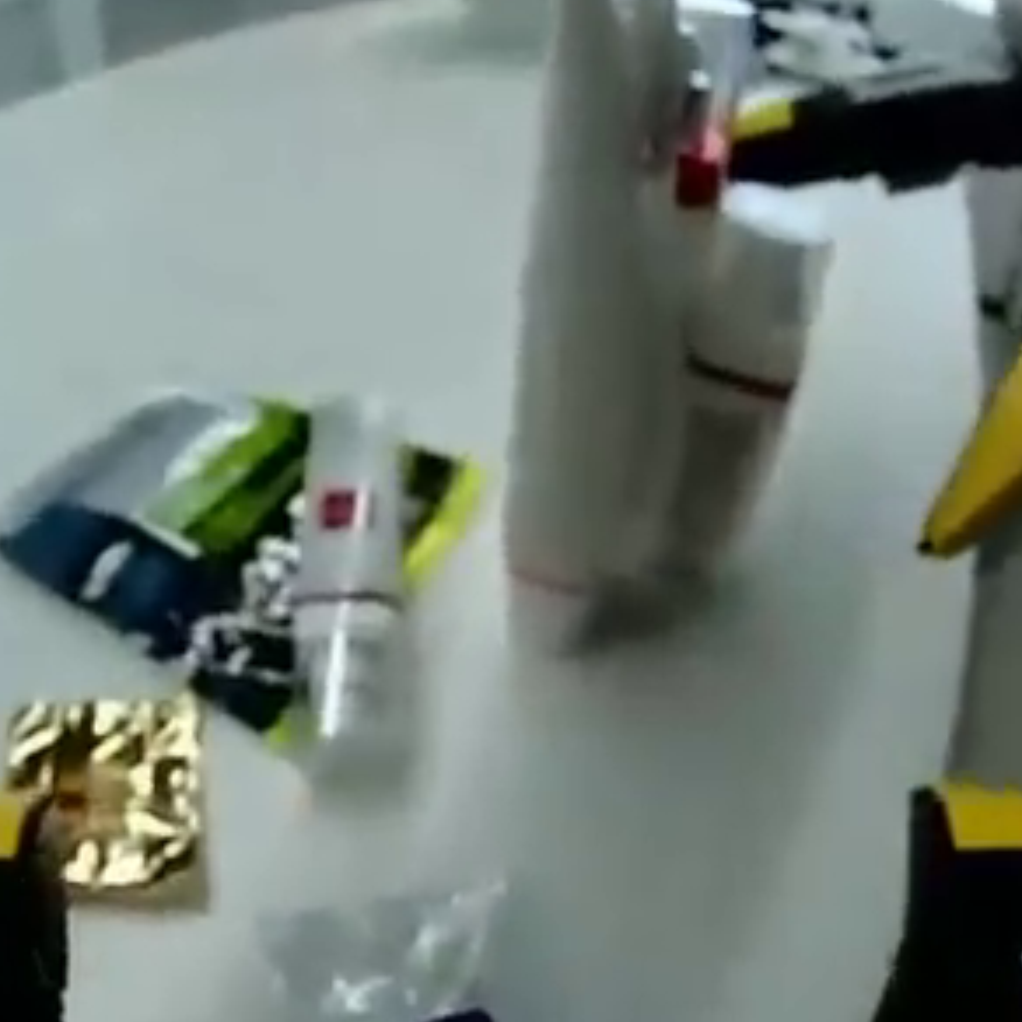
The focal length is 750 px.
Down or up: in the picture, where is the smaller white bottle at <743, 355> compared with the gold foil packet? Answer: up
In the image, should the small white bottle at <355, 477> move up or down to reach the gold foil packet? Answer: down
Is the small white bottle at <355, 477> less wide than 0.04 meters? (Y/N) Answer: Y
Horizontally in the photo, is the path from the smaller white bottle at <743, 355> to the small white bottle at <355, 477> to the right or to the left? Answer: left
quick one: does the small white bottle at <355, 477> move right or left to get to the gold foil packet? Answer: left
